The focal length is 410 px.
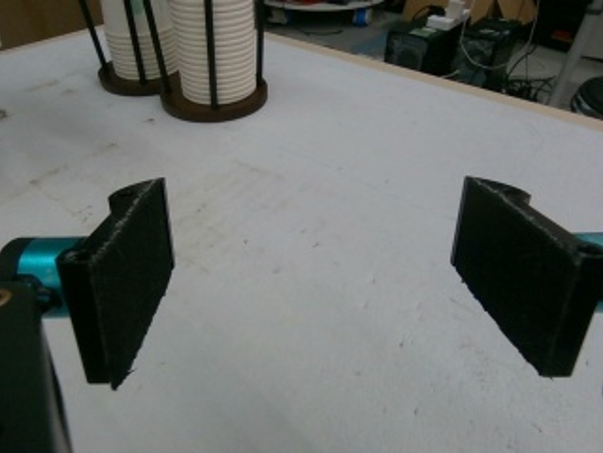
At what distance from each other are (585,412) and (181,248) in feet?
0.72

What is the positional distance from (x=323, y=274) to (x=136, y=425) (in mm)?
121

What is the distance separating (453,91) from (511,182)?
0.16 m

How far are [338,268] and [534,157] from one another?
20.6 centimetres

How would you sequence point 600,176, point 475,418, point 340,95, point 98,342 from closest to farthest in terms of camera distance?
point 98,342 < point 475,418 < point 600,176 < point 340,95

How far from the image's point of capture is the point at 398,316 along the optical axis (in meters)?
0.22

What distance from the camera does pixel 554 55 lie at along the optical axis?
2308 mm

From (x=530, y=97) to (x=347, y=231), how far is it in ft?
6.15

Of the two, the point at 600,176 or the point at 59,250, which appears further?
the point at 600,176

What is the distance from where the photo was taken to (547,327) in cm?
8.1

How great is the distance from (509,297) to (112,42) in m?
0.44

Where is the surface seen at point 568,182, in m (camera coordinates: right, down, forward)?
(0.197, -0.033, 0.313)

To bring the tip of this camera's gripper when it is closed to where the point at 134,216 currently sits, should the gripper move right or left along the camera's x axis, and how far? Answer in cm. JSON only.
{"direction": "left", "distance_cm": 3.9}

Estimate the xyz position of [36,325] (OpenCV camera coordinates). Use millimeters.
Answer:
(-39, 15, 59)

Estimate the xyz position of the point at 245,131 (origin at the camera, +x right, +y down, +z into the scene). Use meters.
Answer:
(-0.050, -0.085, 0.363)

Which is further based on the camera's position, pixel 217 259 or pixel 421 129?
pixel 421 129

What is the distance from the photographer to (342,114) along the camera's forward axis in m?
0.39

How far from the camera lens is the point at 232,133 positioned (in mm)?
361

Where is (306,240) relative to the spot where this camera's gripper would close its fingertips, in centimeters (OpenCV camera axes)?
(0.0, 0.2, 14.7)

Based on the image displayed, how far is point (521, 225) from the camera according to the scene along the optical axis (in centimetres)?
8.8

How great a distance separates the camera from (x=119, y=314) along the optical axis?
7.7 cm

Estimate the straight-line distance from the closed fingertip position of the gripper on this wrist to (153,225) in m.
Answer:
0.04

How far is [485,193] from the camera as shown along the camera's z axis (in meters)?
0.10

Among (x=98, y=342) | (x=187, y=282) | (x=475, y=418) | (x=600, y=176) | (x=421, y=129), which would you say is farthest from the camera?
(x=421, y=129)

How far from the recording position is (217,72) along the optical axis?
35.9cm

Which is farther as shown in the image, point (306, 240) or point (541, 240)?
point (306, 240)

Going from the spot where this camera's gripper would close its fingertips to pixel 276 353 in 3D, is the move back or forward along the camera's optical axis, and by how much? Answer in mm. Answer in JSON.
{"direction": "forward", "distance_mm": 87}
